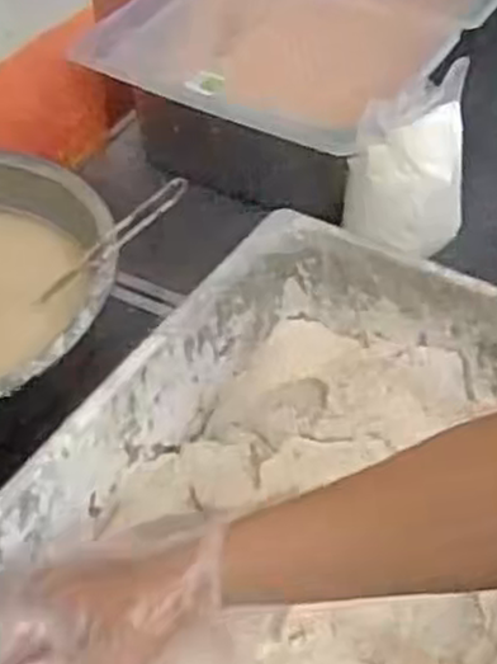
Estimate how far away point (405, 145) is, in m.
0.831
